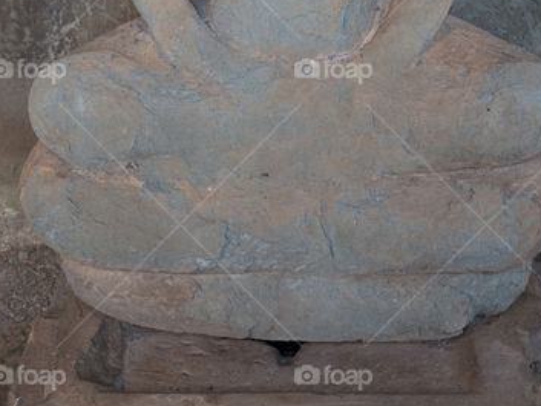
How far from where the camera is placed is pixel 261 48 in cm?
266

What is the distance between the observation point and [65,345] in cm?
261

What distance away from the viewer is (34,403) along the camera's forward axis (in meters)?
2.45

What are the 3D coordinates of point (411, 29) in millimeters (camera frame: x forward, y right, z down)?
(2562, 332, -407)

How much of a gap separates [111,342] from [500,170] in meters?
1.01

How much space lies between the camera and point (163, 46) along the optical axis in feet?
8.45

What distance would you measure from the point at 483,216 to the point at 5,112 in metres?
1.76

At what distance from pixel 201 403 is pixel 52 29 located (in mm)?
1549

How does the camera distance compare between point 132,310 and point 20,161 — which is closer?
point 132,310

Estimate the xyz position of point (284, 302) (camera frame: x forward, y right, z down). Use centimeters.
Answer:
(264, 3, 23)

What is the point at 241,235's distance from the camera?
2597 mm

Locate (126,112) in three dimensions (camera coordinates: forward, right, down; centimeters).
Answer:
(251, -33, -21)

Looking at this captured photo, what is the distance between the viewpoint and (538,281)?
3243 mm

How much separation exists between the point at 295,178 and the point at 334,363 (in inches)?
17.2

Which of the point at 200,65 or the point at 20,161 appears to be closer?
the point at 200,65

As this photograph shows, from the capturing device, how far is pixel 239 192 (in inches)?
102

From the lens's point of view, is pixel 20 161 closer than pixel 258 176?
No

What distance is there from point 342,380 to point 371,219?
0.37m

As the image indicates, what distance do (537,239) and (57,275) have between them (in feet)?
4.75

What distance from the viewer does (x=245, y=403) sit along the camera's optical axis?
8.02 ft

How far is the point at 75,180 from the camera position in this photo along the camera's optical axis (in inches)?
101
